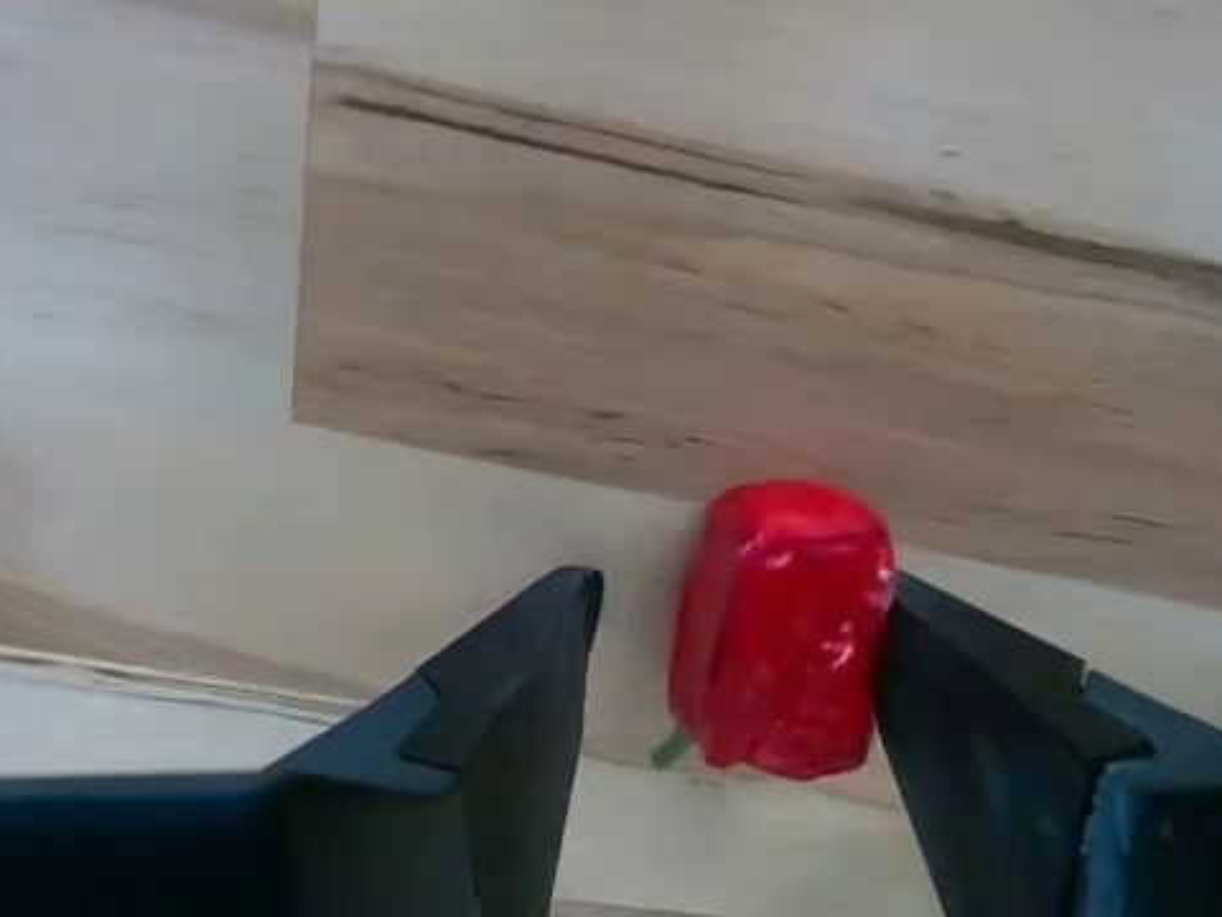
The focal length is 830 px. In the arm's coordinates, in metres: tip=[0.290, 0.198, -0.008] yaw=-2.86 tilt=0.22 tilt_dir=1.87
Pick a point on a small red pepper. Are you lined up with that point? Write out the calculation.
Small red pepper: pixel (780, 632)
Going straight down, the gripper lands at: (739, 602)
Error right in the image: about 0.003 m
Error up in the image: about 0.008 m (measured in the arm's xy plane; from this camera angle, the point appears below the landing spot)
Image right, in the arm's axes = (cos(yaw), sin(yaw)) = (cos(-2.86), sin(-2.86)) = (-0.961, -0.278)
Image up, in the arm's axes = (-sin(yaw), cos(yaw)) = (0.278, -0.961)
Move = error right * image right + error up * image up = 0.003 * (-0.961, -0.278) + 0.008 * (0.278, -0.961) = (-0.001, -0.009) m
Goal = tip + move = (0.290, 0.198) + (-0.001, -0.009) = (0.289, 0.189) m
Length of the move = sqrt((-0.001)^2 + (-0.009)^2) = 0.009 m
Lined up (within 0.02 m)? 0.009 < 0.02, so yes
